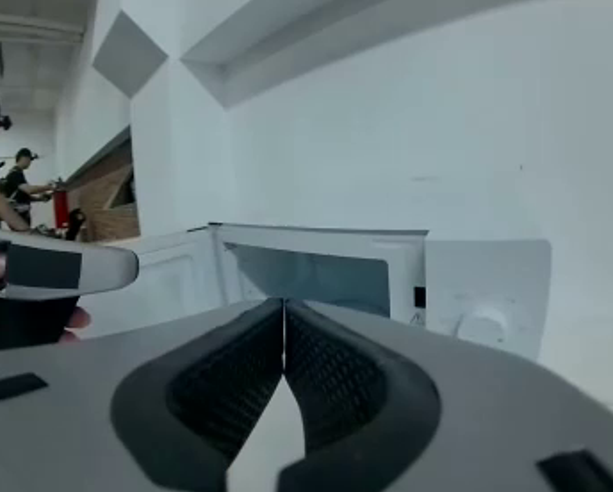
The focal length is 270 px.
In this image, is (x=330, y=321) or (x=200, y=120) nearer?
(x=330, y=321)

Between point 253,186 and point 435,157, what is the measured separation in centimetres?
51.2

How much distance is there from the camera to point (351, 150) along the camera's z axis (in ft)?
1.834

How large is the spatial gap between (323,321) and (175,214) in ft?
2.500

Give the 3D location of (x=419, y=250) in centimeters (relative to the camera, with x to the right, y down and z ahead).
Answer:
(10.5, 0.7, 24.7)

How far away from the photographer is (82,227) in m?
2.770

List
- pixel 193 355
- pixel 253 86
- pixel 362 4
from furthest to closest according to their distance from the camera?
pixel 253 86 → pixel 362 4 → pixel 193 355

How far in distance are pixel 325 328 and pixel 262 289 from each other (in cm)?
47.7

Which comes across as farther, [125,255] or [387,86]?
[387,86]

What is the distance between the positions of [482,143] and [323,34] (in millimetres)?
429

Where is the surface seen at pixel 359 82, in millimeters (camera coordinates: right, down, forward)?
(118, -341, 496)

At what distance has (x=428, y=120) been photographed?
1.462 ft

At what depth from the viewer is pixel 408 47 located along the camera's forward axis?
0.410 metres

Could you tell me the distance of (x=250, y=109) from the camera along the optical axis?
2.306ft

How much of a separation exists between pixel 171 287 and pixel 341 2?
0.677 meters

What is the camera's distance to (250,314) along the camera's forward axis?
103 mm

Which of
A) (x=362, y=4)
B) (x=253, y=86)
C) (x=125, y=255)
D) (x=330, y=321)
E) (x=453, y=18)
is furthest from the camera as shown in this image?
(x=253, y=86)

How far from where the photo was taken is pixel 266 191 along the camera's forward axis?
2.464 ft

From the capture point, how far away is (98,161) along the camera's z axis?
191.4 cm

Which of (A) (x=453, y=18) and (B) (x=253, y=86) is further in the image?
(B) (x=253, y=86)

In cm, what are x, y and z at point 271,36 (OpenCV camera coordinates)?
(-9.3, -56.3, 58.1)

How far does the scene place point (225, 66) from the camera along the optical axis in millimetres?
717

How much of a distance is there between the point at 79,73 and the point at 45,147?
2.479 metres
